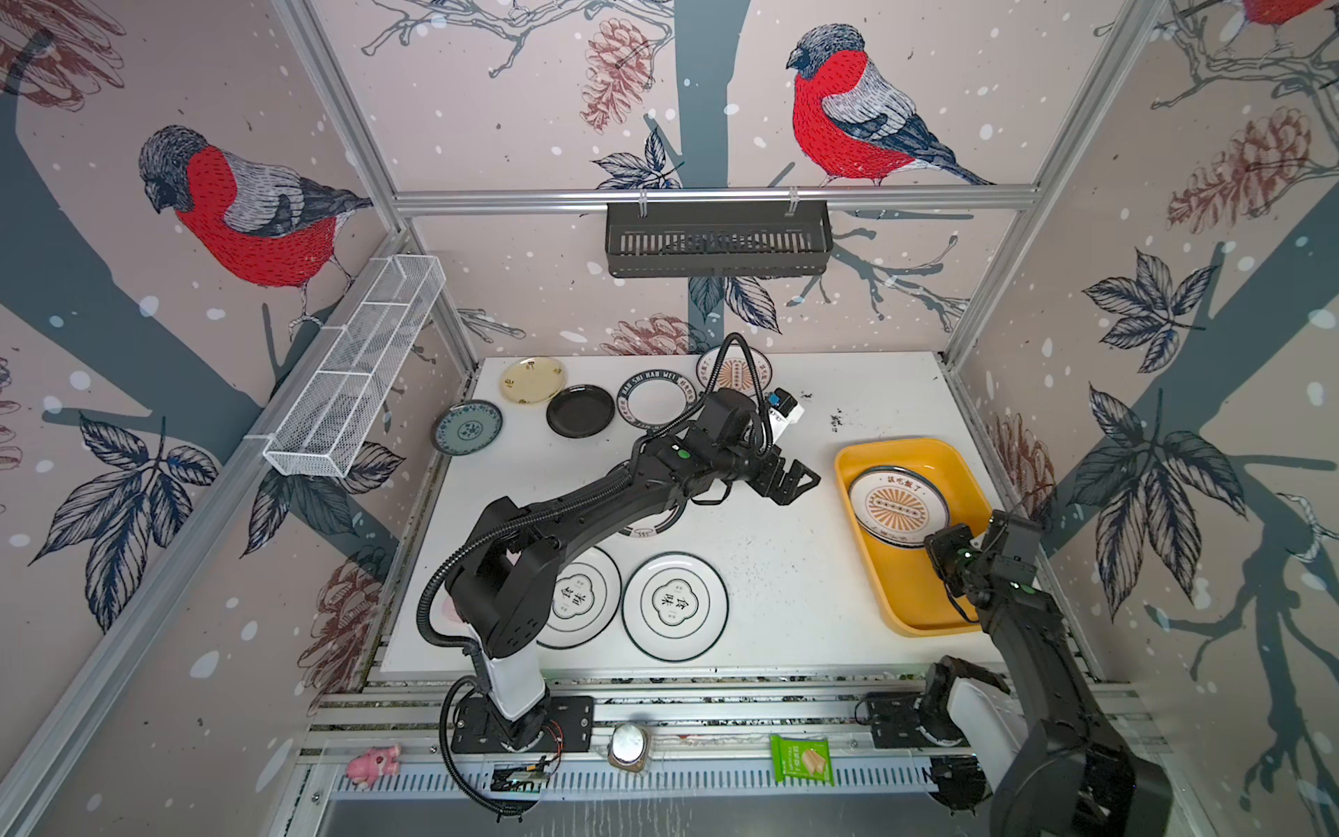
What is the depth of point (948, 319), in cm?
119.2
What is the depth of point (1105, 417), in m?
0.799
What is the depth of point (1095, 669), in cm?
83.8
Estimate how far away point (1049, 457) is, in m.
0.941
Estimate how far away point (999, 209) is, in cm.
97.6
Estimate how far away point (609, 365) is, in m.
1.242
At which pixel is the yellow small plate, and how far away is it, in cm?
(526, 379), 118.6 cm
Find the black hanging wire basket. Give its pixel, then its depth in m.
(641, 240), 0.955 m
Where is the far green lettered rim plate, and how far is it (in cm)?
(649, 399), 114.1 cm
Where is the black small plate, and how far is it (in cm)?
(576, 411), 111.4 cm
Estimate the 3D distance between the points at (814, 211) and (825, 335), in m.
0.356
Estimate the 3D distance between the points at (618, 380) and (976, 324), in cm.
83.9
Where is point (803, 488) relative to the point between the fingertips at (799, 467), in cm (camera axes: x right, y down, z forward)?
-0.8, 2.3, -5.9
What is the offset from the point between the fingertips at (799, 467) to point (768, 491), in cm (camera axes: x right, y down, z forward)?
-6.3, 2.2, -8.8
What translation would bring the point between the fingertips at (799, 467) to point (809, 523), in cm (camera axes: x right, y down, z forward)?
5.2, 12.4, 15.1
